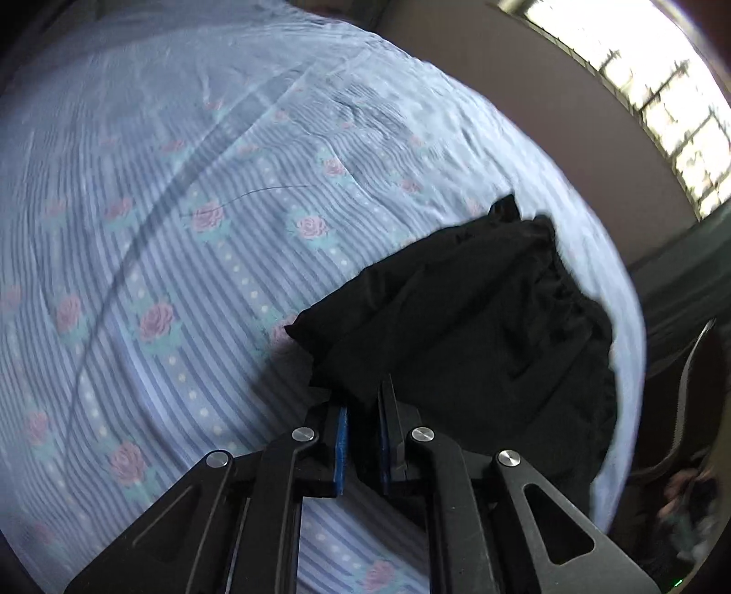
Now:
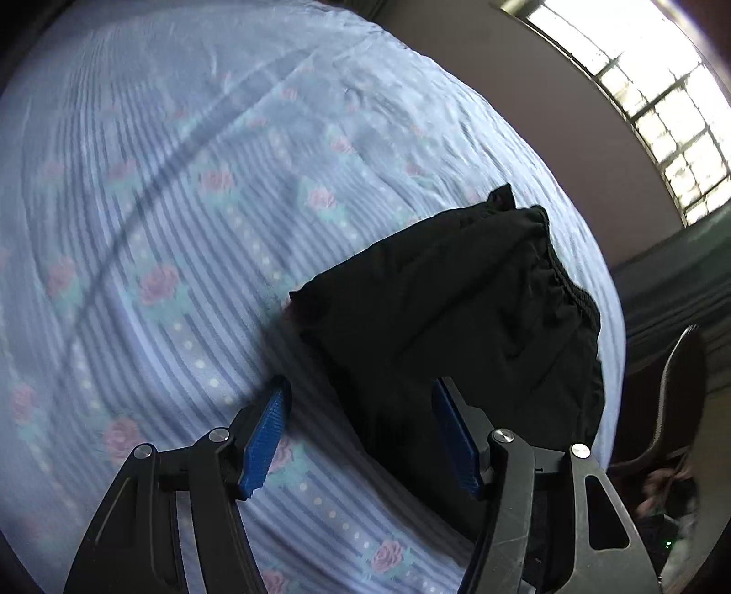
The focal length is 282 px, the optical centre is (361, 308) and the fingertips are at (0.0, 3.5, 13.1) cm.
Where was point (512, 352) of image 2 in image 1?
[517, 369]
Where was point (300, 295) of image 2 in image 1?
[294, 329]
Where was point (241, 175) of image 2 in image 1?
[231, 207]
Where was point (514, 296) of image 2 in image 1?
[517, 312]
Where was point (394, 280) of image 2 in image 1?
[386, 306]
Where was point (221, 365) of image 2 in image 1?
[212, 395]
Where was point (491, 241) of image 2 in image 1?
[491, 256]
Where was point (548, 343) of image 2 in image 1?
[556, 358]
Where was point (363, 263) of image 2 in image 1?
[354, 291]
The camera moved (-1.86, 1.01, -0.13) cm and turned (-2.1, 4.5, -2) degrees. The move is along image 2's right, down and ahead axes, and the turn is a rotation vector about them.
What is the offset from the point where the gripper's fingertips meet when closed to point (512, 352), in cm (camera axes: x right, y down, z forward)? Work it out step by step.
Match in image 1: (517, 369)
Lens distortion: significant, but it mostly cancels in the depth
Corrected for the turn = (517, 369) rotated by (2.1, -4.5, 2) degrees = (486, 361)
Parallax in x = 486 - 512 = -26 px
Pixels from centre = 486 - 361 = 125 px
Depth = (focal length * move right - pixels from centre * move ahead) / parallax = (282 * (-1.86) - 125 * (-0.13)) / (-26) = (-524.52 - (-16.25)) / (-26) = -508.27 / (-26) = 19.5 cm
Right of the camera ≈ 11.8 cm
Down from the camera ≈ 3.4 cm
From the fingertips = (right, down, depth) - fingertips = (11.8, 3.4, 19.5) - (0.0, 3.5, 13.1) = (11.8, -0.1, 6.4) cm
Between the fingers? no
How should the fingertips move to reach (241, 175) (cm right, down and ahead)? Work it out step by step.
Match in image 1: (231, 207)
Lens distortion: significant, but it mostly cancels in the depth
Corrected for the turn = (231, 207) rotated by (2.1, -4.5, 2) degrees = (205, 186)
Parallax in x = 205 - 241 = -36 px
Pixels from centre = 205 - 361 = -156 px
Depth = (focal length * move right - pixels from centre * move ahead) / parallax = (282 * (-1.86) - (-156) * (-0.13)) / (-36) = (-524.52 - 20.28) / (-36) = -544.8 / (-36) = 15.1 cm
Right of the camera ≈ -7.5 cm
Down from the camera ≈ -8.4 cm
From the fingertips = (right, down, depth) - fingertips = (-7.5, -8.4, 15.1) - (0.0, 3.5, 13.1) = (-7.5, -11.9, 2.0) cm
Between the fingers? no
